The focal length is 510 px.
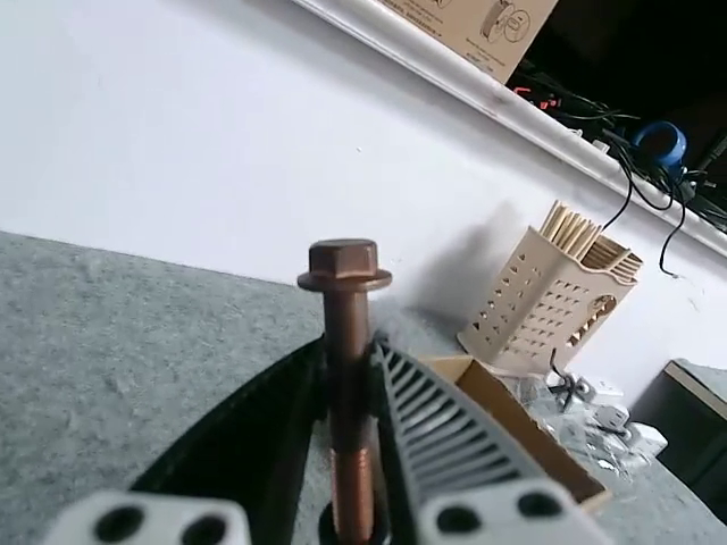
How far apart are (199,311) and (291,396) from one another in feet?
1.051

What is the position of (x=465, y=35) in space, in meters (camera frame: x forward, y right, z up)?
(0.444, 0.087, 0.206)

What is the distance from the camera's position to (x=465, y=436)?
0.095m

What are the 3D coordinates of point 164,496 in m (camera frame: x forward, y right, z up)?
(0.080, -0.031, -0.034)

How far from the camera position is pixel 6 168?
356mm

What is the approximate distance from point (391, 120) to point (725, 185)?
0.799 meters

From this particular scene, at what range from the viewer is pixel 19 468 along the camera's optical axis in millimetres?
229

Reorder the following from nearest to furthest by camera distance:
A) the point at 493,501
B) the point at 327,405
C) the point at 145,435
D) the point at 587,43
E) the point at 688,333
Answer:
the point at 493,501 → the point at 327,405 → the point at 145,435 → the point at 587,43 → the point at 688,333

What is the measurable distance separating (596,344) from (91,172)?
79.6 cm

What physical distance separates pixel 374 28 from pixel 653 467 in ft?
1.832

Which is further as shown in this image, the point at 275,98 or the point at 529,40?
the point at 529,40

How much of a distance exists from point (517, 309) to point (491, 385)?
171mm

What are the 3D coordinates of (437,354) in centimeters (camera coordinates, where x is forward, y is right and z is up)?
(55.8, 8.1, -8.8)

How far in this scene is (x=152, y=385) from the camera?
1.030 feet

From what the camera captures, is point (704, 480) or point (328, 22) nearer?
point (328, 22)

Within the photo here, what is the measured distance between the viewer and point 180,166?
41.0 cm

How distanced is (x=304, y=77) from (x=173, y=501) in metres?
0.392

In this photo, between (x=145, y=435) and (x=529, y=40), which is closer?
(x=145, y=435)

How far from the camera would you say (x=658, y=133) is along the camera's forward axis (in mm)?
841

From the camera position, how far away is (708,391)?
3.472 ft

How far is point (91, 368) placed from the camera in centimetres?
30.3

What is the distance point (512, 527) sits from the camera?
0.073 metres

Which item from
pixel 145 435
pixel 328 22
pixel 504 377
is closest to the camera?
pixel 145 435
